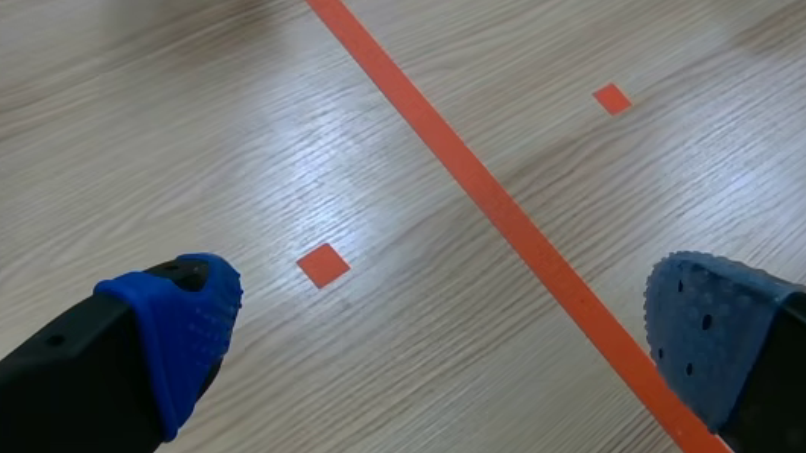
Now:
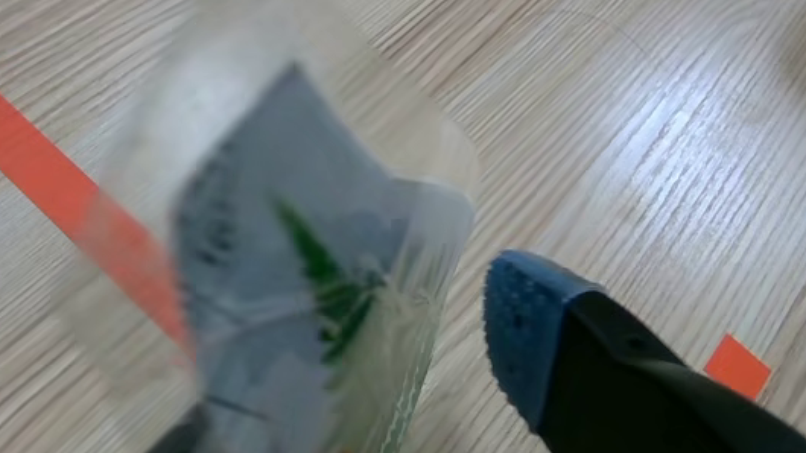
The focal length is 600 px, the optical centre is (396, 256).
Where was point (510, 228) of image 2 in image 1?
[503, 10]
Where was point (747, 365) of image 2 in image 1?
[618, 99]
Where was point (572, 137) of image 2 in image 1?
out of view
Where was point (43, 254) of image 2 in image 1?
out of view
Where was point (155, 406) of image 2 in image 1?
[300, 35]
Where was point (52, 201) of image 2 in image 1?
out of view
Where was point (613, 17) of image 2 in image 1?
out of view
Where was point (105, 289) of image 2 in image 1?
out of view
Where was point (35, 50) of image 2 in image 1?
out of view
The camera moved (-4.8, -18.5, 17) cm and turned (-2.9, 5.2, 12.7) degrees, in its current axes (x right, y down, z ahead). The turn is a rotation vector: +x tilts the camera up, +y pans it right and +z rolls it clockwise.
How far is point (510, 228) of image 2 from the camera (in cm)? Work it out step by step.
In image 1: (503, 10)
Lens distortion: small
Without the rotation = (503, 10) rotated by (2.9, -5.2, -12.7) degrees = (389, -36)
Disparity in y = -36 - 228 = -264 px
Pixels from centre = -36 - 256 = -292 px
Depth = (focal length * move down - pixels from centre * move ahead) / disparity = (600 * (-18.5) - (-292) * 17) / (-264) = (-11100 - (-4964)) / (-264) = -6136 / (-264) = 23.2 cm
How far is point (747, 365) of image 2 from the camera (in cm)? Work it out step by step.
In image 1: (618, 99)
Lens distortion: small
Without the rotation = (618, 99) rotated by (2.9, -5.2, -12.7) degrees = (519, 32)
Disparity in y = 32 - 365 = -333 px
Pixels from centre = 32 - 256 = -224 px
Depth = (focal length * move down - pixels from centre * move ahead) / disparity = (600 * (-18.5) - (-224) * 17) / (-333) = (-11100 - (-3808)) / (-333) = -7292 / (-333) = 21.9 cm
